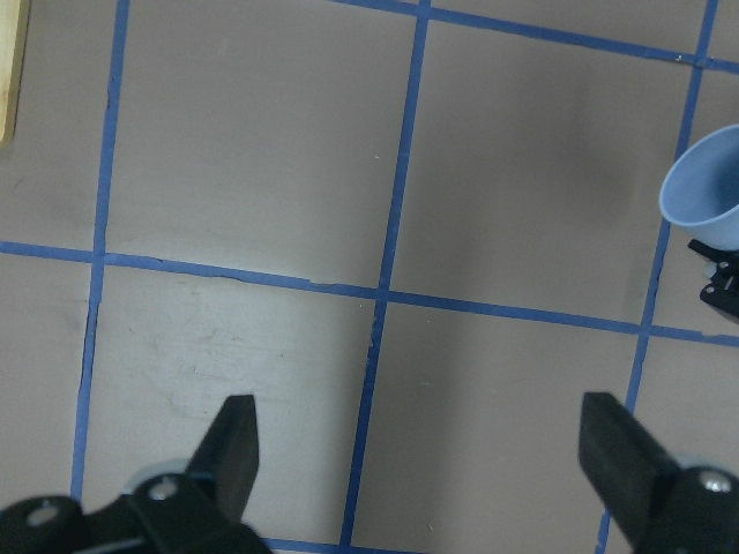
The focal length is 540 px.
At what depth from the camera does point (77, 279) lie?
1.468ft

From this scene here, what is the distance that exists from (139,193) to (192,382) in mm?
165

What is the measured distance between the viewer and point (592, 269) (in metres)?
0.47

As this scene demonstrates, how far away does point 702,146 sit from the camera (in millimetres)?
351

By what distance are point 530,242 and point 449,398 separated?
0.506 feet

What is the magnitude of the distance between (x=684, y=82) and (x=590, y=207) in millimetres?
132

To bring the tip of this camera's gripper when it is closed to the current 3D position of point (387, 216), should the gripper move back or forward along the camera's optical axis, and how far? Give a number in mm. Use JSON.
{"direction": "forward", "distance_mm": 299}

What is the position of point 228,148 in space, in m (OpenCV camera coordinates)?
(-0.124, -0.104, 0.443)

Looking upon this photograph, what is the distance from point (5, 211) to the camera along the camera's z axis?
43.8 cm

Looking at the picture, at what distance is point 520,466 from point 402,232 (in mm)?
239

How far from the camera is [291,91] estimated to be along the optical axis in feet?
1.45

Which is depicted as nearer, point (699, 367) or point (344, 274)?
point (344, 274)

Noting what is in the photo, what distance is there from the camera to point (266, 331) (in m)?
0.46

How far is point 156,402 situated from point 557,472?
362 mm

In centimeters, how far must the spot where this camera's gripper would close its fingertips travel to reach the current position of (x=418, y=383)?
32.3

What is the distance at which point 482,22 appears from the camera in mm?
446

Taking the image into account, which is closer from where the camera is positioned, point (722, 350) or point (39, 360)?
point (39, 360)

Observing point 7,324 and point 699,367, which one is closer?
point 7,324

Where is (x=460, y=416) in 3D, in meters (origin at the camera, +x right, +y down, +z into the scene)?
(0.073, 0.126, 0.482)

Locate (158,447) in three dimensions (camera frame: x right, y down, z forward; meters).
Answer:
(-0.191, 0.149, 0.468)

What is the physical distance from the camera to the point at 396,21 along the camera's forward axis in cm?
44.1

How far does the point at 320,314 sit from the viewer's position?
18.25 inches

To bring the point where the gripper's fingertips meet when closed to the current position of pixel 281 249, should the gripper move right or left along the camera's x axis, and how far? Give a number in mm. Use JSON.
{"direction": "left", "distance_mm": 94}

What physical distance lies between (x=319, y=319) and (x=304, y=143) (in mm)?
148

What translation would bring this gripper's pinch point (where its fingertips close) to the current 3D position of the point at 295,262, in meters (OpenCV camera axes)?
(-0.082, -0.049, 0.298)
